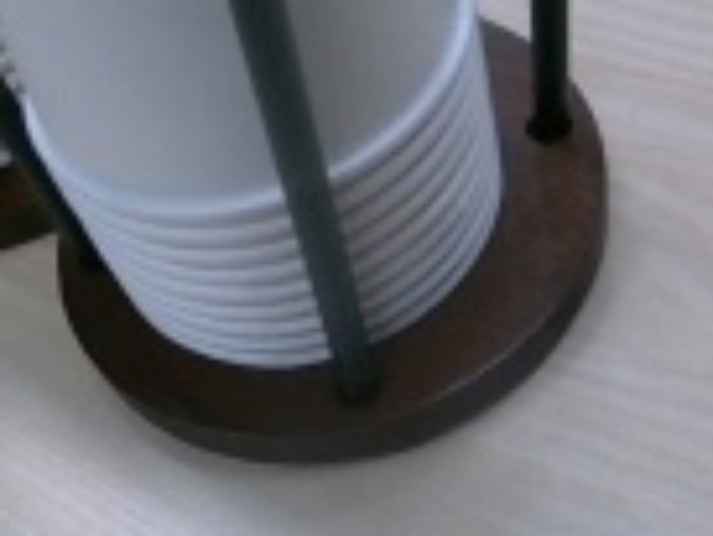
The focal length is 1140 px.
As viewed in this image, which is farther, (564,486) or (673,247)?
(673,247)

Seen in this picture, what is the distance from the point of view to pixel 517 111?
0.221 metres

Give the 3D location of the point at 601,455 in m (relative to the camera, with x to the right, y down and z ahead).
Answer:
(0.040, 0.031, 0.188)

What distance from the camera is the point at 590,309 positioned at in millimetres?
205

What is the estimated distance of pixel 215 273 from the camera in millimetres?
176

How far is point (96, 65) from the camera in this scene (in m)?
0.149

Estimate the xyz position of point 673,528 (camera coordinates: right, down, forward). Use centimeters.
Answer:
(5.0, 4.1, 17.8)

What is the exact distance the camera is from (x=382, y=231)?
17.7cm

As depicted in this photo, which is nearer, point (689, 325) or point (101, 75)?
point (101, 75)

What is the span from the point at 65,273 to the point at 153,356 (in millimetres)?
31

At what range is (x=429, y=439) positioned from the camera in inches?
7.67

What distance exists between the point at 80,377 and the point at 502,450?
84 mm

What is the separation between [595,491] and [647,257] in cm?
4.8

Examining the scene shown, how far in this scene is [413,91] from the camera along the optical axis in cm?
16.7

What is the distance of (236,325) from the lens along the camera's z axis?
0.187 metres

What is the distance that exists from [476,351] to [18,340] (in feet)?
0.316

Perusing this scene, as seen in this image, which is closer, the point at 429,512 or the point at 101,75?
the point at 101,75
